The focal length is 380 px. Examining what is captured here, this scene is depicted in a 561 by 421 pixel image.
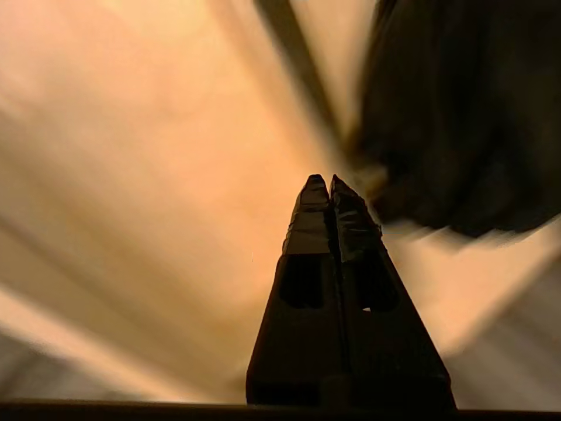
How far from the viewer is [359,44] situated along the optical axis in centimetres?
25.2

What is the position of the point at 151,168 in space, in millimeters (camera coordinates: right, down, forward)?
(-105, -34, 310)

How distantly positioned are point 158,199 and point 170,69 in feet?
0.359

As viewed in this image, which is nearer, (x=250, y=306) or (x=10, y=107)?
(x=10, y=107)

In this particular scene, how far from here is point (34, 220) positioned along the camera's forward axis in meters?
0.270

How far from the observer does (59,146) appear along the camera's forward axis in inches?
10.57

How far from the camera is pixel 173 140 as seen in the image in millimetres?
305

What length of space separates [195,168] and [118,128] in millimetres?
70

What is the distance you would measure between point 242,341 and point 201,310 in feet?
0.186

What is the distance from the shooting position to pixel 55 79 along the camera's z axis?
0.245m

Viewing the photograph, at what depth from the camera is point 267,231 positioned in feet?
1.280

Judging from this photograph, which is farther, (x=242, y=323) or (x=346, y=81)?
(x=242, y=323)

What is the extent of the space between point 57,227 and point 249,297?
0.208 meters

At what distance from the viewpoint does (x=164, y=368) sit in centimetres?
30.1

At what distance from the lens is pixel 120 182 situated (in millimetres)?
304

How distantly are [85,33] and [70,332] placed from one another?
18.9cm

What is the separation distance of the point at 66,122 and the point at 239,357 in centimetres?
27.2

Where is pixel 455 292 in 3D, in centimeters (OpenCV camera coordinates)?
(20.6, 9.7, 43.4)

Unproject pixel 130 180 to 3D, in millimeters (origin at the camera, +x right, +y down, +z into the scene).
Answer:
(-121, -24, 308)

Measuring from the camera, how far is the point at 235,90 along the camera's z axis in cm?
30.4

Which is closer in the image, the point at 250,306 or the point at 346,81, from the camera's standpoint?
the point at 346,81
